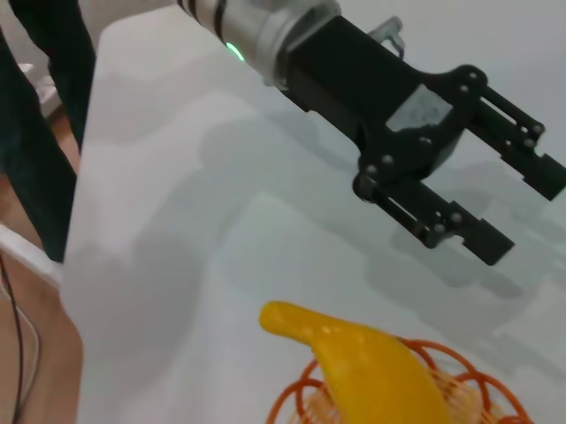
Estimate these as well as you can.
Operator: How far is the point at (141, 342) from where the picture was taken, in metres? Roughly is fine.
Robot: 0.34 metres
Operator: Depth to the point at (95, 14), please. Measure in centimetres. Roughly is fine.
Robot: 217 centimetres
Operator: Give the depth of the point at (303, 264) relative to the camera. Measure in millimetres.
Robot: 357 millimetres
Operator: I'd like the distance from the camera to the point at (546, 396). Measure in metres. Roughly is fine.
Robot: 0.27 metres
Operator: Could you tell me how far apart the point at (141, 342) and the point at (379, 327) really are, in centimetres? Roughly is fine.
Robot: 15 centimetres
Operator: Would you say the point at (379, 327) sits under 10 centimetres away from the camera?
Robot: No
